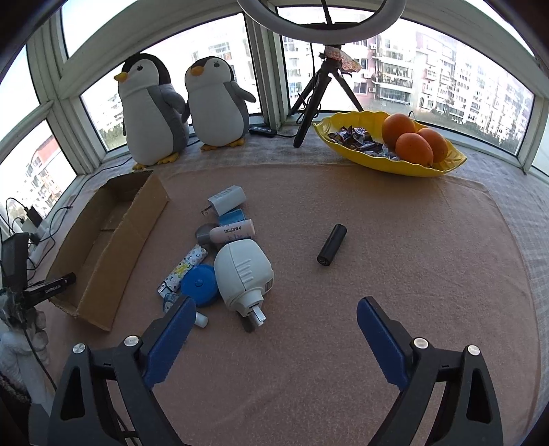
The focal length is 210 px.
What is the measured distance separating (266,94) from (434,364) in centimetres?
49.0

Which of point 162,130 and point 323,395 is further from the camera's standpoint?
point 162,130

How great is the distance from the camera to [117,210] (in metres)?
0.34

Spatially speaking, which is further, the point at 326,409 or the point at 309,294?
the point at 309,294

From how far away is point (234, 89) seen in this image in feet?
1.12

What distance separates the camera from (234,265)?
18.2 cm

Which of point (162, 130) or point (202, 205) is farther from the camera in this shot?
point (162, 130)

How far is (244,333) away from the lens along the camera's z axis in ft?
0.64

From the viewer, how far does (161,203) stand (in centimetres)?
31.7

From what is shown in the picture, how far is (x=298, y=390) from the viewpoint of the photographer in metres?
0.16

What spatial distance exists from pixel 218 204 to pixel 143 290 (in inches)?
6.10

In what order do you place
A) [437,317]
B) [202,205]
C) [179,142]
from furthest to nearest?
[179,142], [202,205], [437,317]

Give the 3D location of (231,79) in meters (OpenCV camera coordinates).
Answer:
(-0.090, -0.321, 0.331)

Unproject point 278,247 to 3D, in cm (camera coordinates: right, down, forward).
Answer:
(0.3, 1.0, 25.3)

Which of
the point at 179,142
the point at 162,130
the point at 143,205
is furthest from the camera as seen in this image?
the point at 179,142

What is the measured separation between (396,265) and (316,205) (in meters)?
0.13

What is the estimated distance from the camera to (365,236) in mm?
246

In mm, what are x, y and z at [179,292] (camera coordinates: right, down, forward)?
(-115, 64, 231)

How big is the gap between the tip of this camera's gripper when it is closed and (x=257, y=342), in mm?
90

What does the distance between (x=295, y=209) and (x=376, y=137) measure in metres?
0.27

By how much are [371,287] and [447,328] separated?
0.11 m

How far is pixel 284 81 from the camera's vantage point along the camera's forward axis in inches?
15.19

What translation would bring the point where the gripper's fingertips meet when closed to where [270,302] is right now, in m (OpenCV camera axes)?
(-0.006, 0.029, 0.084)

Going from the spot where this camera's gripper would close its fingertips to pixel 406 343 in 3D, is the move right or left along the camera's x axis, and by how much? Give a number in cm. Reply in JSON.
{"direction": "right", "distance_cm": 5.1}

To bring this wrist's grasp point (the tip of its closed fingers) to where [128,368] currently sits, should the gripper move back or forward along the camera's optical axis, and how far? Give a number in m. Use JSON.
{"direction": "back", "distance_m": 0.080}

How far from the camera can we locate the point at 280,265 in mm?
238

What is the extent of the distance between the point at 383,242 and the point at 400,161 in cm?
12.2
